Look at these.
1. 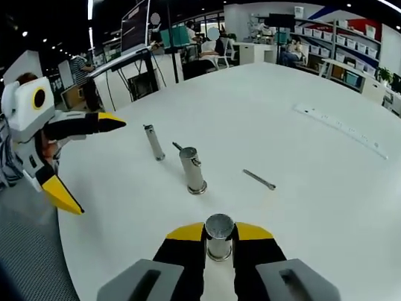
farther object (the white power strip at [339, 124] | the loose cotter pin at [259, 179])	The white power strip
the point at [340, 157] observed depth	20.3 cm
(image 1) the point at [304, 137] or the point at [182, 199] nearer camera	The point at [182, 199]
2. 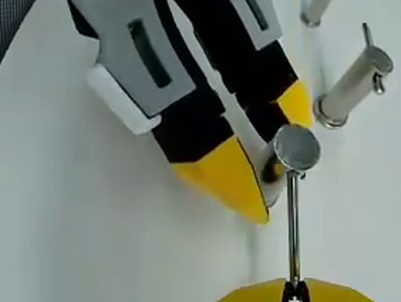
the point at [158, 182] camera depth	16.6 cm
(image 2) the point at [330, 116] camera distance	18.4 cm
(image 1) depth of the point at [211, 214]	17.6 cm
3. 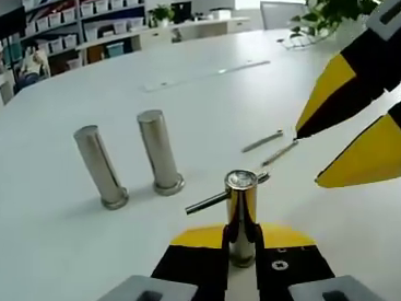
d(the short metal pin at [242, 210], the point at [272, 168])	10.1 cm
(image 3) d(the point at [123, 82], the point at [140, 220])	40.2 cm
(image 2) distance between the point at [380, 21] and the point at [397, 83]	8.2 cm
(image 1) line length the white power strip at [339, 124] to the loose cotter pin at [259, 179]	29.9 cm
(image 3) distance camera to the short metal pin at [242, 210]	10.0 cm
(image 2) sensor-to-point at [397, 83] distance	21.6 cm
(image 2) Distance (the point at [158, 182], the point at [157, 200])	1.0 cm
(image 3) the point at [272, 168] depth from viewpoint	19.1 cm
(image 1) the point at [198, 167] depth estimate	17.4 cm
